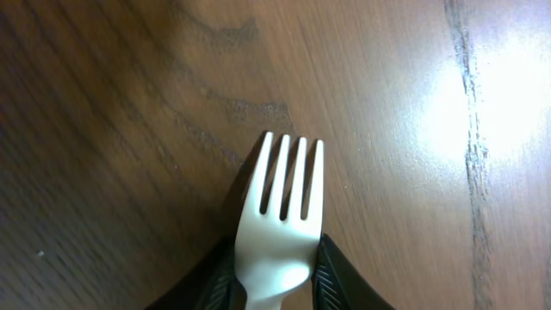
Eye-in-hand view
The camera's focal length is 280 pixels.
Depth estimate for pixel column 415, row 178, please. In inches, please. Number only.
3.5
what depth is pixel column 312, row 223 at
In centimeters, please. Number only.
9.0
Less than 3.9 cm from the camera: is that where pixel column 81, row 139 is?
No
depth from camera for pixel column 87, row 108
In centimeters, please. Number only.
8.7
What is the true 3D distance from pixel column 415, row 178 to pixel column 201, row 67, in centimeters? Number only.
7.5
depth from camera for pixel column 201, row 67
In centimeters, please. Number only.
8.2
